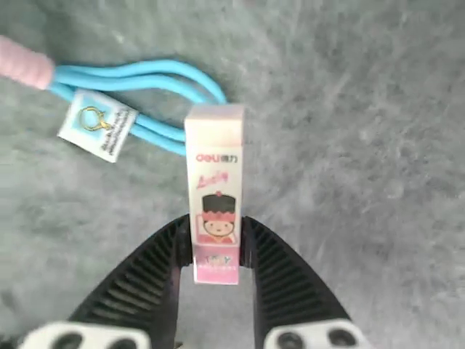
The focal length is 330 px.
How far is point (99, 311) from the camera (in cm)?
8.1
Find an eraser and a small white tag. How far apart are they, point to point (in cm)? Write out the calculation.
Eraser: at (213, 127), depth ≈ 9.8 cm
Small white tag: at (97, 123), depth ≈ 16.6 cm
Gap in the image plane ≈ 6.5 cm
Depth gap = 16.6 − 9.8 = 6.8 cm
Straight-line distance = √(gap in the image plane² + depth gap²) = √(6.5² + 6.8²) = 9.4 cm
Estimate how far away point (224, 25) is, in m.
0.15
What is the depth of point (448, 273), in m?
0.21
